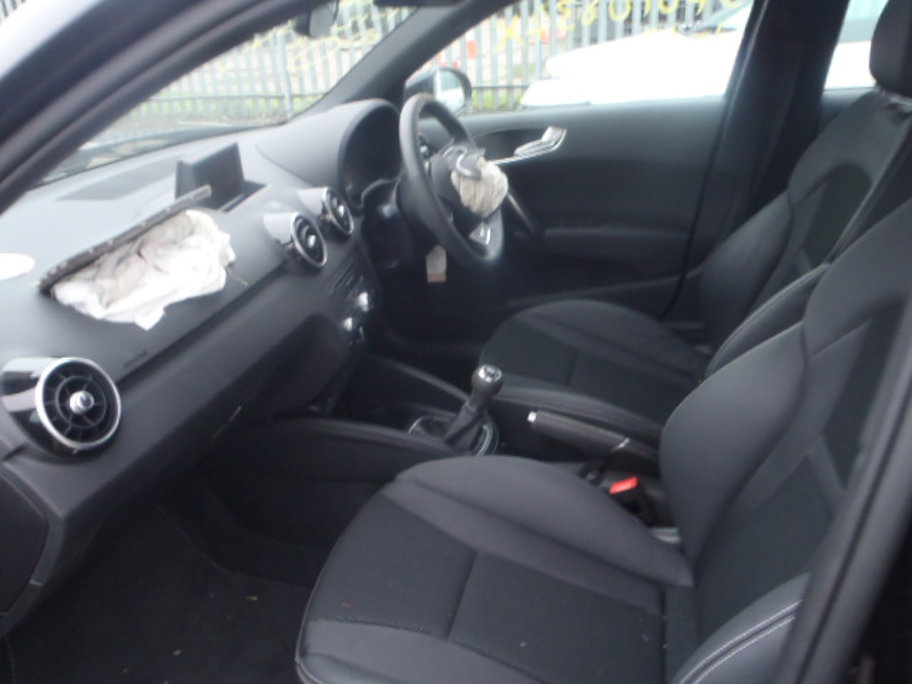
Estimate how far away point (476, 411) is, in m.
1.22
